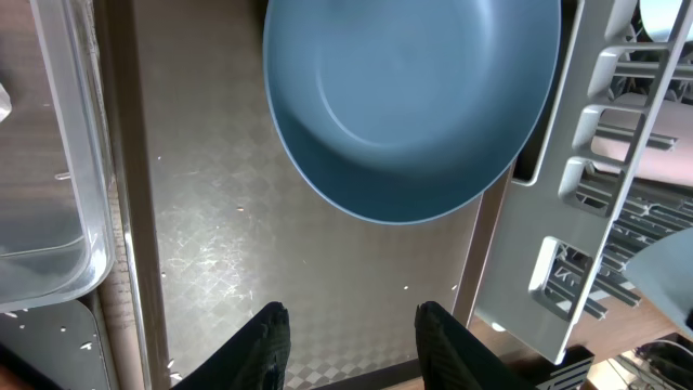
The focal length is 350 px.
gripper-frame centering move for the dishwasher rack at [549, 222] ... right 17.1 cm, down 7.9 cm
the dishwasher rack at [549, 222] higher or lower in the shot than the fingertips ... higher
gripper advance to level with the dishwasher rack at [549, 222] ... 18.6 cm
